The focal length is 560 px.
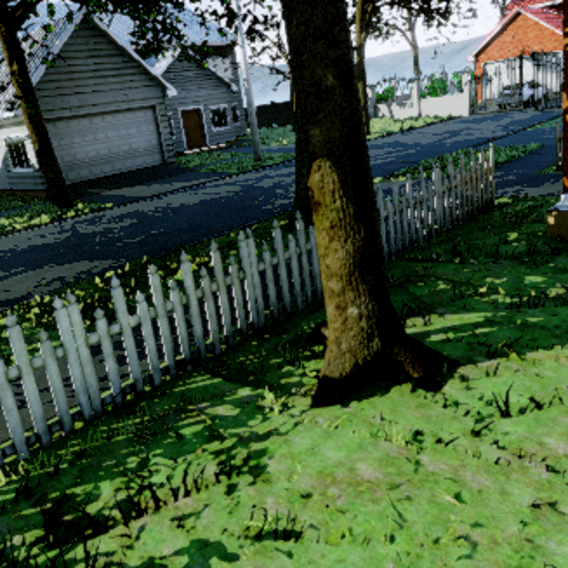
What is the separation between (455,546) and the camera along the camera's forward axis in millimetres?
2898

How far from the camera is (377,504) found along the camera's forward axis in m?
3.25

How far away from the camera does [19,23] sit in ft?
52.8

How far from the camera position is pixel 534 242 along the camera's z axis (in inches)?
295

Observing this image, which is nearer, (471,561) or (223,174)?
(471,561)

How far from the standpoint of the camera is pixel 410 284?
6709 mm

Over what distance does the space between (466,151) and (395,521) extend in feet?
50.8

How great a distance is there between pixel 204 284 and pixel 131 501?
237 cm

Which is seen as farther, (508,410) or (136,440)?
(136,440)

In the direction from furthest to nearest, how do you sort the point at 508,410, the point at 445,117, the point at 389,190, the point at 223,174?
1. the point at 445,117
2. the point at 223,174
3. the point at 389,190
4. the point at 508,410

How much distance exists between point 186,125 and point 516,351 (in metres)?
28.0

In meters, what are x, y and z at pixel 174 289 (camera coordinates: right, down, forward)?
(-1.02, 0.03, 5.13)

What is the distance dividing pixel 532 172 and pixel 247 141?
23.0 m

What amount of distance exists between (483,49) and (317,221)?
39638 millimetres

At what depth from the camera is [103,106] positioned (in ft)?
69.1

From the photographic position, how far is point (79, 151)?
20.7 metres

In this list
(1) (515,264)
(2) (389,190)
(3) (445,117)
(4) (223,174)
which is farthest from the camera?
(3) (445,117)

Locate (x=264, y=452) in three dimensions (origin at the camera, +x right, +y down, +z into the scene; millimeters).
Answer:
(-138, 1139, 3870)

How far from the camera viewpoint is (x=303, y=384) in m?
4.71

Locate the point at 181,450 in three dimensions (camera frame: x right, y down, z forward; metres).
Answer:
(-0.74, 1.19, 4.05)

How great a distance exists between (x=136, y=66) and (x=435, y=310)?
19955 millimetres

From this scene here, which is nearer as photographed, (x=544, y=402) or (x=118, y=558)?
(x=118, y=558)

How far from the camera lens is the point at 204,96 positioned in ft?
100
